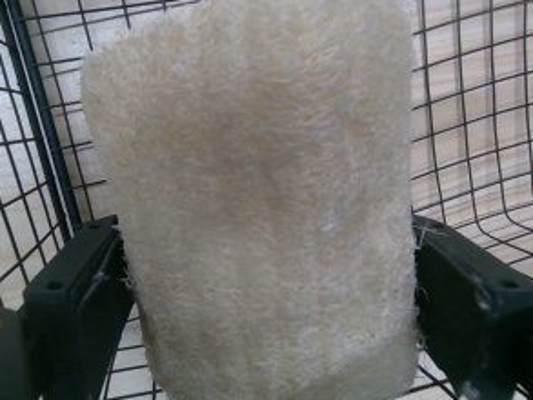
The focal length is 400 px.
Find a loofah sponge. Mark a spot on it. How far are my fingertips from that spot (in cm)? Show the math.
Where the fingertips would meet: at (257, 240), depth ~ 11.4 cm
Loofah sponge: at (246, 97), depth ~ 5.2 cm
Forward = object depth - fingertip depth = 5.2 - 11.4 = -6.2 cm
Right of the fingertips ~ -0.7 cm
Down from the fingertips ~ -2.3 cm
Straight-line distance = sqrt(forward**2 + right**2 + down**2) = sqrt((-6.2)**2 + (-0.7)**2 + (-2.3)**2) = 6.6 cm
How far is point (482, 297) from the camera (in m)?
0.064
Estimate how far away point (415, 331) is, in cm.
7.7
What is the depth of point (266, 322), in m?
0.064
